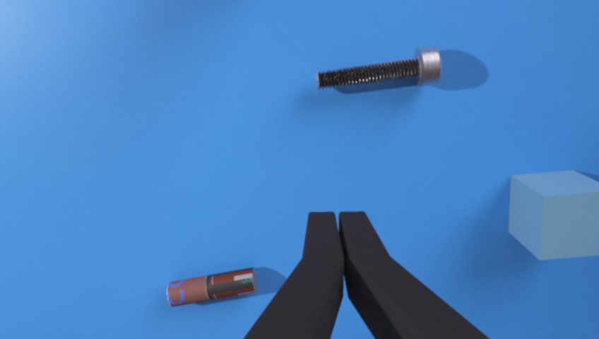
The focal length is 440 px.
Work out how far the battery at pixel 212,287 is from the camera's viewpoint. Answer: Estimated at 25.0cm.
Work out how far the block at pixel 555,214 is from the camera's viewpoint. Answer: Estimated at 21.7cm.
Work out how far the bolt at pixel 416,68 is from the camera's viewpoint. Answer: Estimated at 21.7cm.
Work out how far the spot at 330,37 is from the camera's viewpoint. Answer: Estimated at 22.6cm.
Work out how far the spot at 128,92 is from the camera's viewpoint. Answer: Estimated at 23.3cm.
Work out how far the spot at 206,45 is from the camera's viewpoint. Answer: Estimated at 22.6cm.
